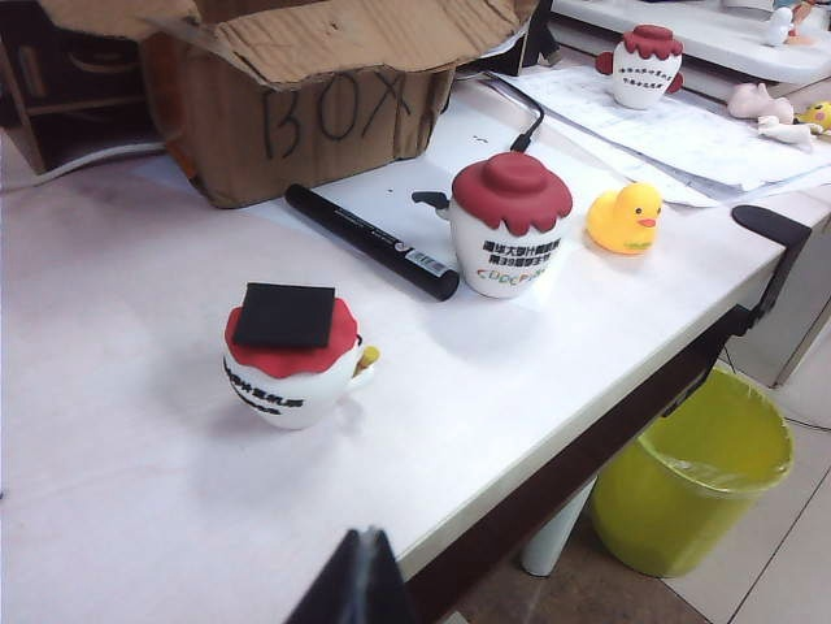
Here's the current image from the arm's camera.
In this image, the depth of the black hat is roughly 22.6 cm.
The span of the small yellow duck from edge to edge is 4.6 cm.
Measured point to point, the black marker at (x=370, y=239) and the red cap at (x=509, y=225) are 9.5 cm apart.
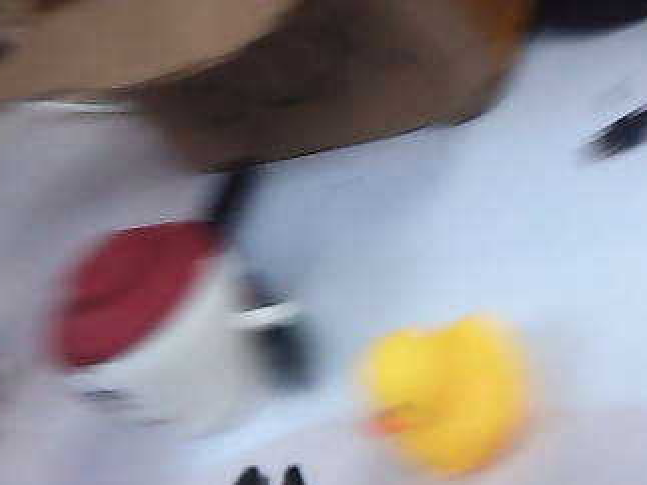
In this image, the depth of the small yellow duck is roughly 26.3 cm.
